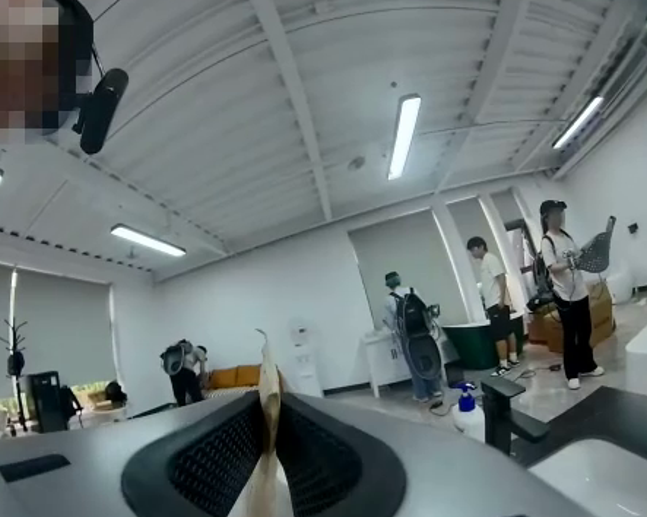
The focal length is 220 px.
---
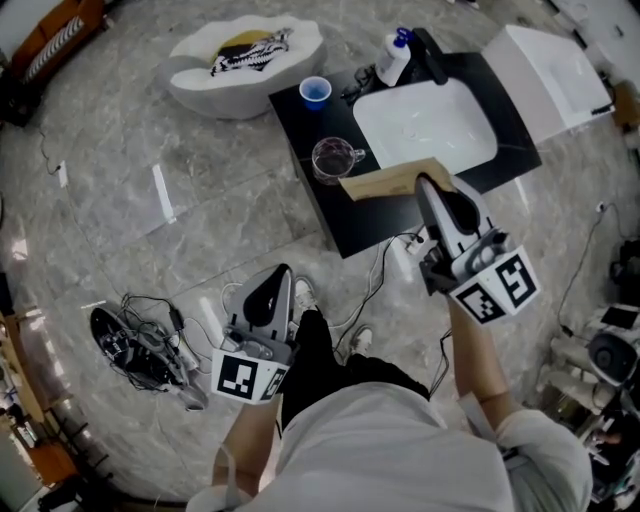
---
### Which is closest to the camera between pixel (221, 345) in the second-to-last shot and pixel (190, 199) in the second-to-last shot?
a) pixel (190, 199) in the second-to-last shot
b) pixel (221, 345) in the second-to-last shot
a

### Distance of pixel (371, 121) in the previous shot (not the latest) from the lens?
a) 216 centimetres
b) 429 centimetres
a

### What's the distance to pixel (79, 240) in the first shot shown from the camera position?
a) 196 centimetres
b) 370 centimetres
a

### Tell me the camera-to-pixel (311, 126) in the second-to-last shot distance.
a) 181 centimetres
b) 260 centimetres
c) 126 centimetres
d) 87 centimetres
a

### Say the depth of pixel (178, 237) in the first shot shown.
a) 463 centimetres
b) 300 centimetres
b

